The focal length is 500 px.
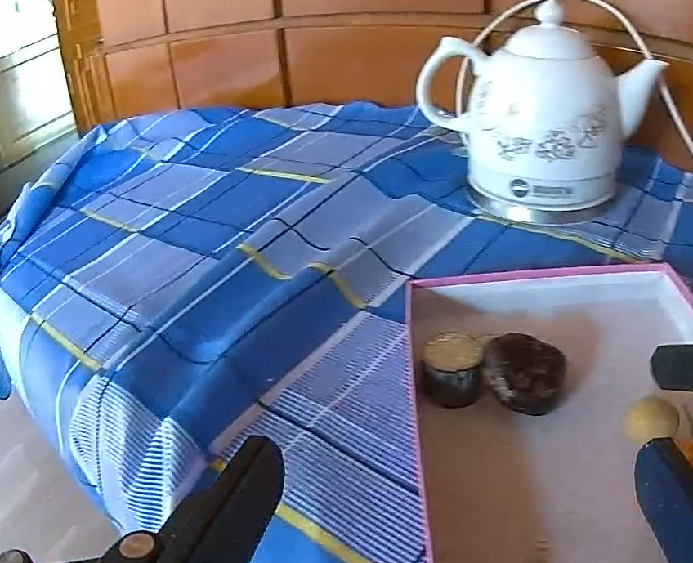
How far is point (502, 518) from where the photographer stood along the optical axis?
0.21 metres

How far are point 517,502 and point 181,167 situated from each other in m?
0.63

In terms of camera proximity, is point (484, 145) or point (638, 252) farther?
point (484, 145)

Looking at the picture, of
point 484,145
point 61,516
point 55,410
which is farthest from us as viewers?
point 61,516

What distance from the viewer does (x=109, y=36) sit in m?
1.15

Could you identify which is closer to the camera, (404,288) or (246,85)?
(404,288)

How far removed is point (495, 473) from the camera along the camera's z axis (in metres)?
0.23

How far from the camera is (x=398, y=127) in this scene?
0.68 meters

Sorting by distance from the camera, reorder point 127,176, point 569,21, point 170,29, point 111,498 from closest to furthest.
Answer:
point 111,498, point 569,21, point 127,176, point 170,29

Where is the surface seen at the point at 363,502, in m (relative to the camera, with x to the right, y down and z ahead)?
(0.005, 0.107, 0.229)

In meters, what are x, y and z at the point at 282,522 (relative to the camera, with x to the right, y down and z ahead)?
(-0.036, 0.117, 0.227)

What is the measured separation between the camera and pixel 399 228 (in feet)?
1.42

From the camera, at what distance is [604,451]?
22.5cm

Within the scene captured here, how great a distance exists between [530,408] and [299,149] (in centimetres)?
50.5

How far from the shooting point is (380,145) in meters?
0.63

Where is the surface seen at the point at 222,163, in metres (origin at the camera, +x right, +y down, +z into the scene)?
(-0.175, -0.161, 0.666)

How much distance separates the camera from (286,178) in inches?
22.83

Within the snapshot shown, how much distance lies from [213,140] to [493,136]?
0.48 meters

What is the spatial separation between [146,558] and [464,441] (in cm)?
20.7

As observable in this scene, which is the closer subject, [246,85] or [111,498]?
[111,498]

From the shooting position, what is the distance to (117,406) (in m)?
0.30

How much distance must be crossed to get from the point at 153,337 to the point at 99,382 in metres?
0.05

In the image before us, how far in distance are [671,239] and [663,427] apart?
257 mm
